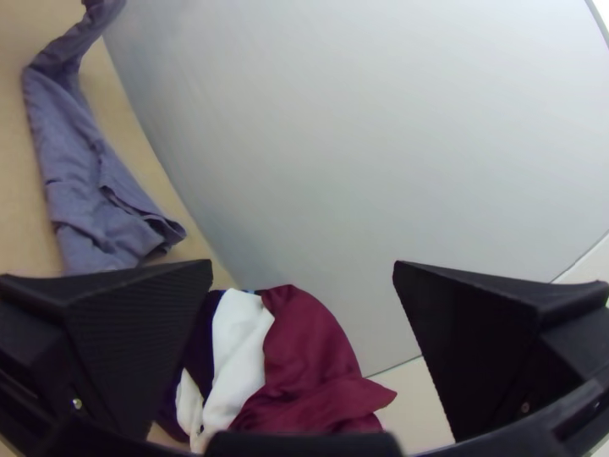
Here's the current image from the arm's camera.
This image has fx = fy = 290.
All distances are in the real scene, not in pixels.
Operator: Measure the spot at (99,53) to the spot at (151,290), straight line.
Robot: 66.5 cm or so.
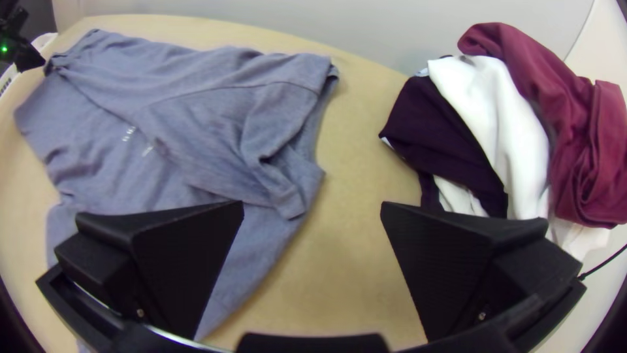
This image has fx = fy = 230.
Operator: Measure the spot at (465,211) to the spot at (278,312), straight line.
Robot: 19.5 cm or so.
